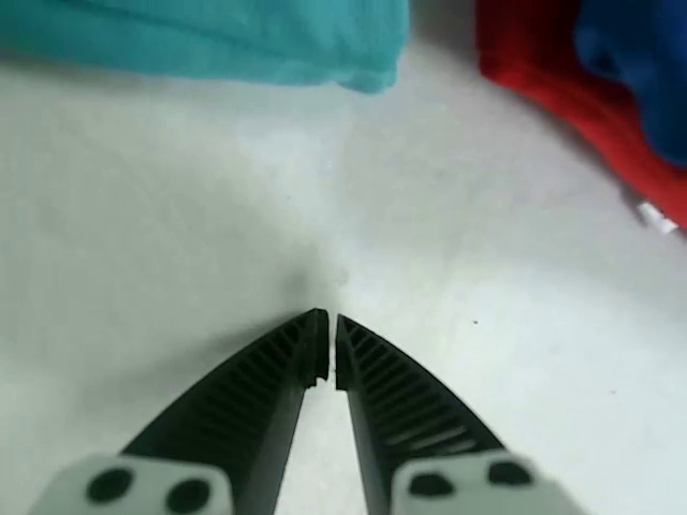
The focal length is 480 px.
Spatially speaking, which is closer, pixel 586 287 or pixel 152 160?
pixel 152 160

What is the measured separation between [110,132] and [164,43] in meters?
0.02

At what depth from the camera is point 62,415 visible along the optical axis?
4.33 inches

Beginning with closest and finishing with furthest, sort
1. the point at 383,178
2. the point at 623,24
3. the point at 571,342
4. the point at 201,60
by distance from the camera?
the point at 623,24
the point at 201,60
the point at 383,178
the point at 571,342

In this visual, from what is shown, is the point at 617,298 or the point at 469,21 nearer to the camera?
the point at 469,21

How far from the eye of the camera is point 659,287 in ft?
0.49

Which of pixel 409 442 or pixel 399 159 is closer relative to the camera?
pixel 409 442

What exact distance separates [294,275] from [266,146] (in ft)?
0.10

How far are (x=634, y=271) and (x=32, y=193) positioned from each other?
16.1 cm

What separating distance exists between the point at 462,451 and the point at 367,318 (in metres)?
0.05

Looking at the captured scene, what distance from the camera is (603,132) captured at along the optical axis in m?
0.10

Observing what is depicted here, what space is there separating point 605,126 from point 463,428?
69 millimetres

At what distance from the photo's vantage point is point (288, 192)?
118mm

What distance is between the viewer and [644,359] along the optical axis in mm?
153

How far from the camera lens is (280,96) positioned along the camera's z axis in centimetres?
11.4

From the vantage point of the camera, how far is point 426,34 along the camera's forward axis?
0.399 ft

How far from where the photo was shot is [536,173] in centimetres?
13.5

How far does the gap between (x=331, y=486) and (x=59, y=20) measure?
0.406 ft

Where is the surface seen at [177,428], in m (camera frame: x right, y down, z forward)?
(-0.032, 0.031, 0.088)

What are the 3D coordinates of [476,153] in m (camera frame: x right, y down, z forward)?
(0.033, -0.028, 0.129)

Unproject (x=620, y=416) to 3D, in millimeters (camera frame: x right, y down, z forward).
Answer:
(84, 50, 153)

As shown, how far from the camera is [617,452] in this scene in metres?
0.15

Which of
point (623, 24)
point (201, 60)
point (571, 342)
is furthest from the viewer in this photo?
point (571, 342)
